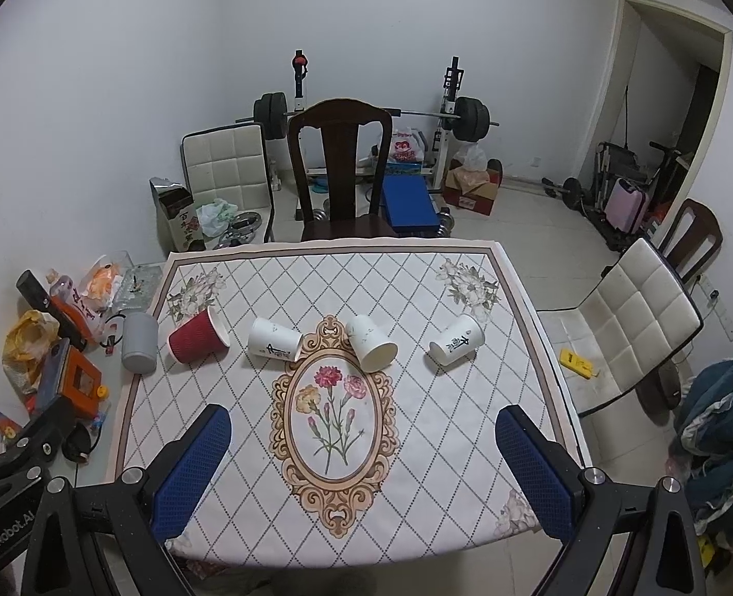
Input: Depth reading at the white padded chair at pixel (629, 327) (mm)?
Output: 829 millimetres
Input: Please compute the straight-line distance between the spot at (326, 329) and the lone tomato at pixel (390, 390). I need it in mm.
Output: no lone tomato in this image
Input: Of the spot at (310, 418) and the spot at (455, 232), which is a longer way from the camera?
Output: the spot at (455, 232)
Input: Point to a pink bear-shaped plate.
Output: can't see any pink bear-shaped plate
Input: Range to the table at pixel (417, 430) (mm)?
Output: 499 millimetres
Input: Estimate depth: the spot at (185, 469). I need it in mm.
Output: 72 millimetres
